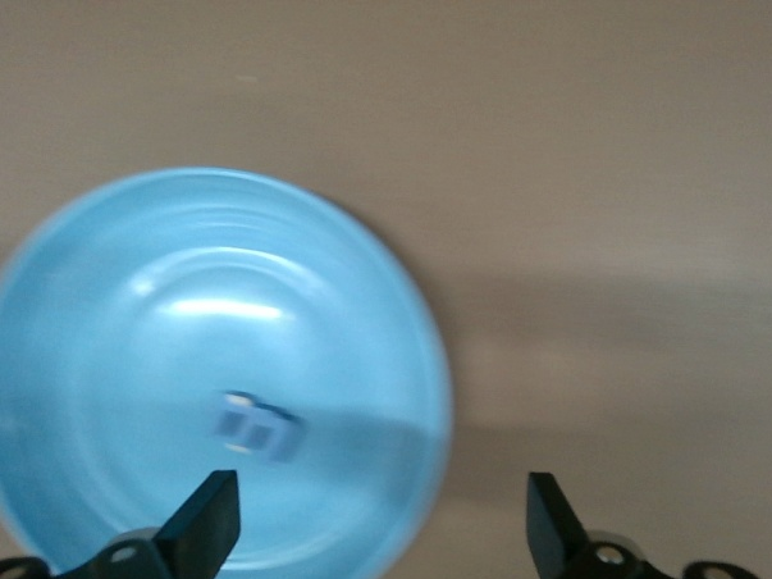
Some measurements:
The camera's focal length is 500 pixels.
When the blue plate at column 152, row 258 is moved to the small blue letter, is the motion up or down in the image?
Down.
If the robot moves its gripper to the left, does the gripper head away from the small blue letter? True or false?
False.
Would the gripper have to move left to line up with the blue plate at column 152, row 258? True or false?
True.
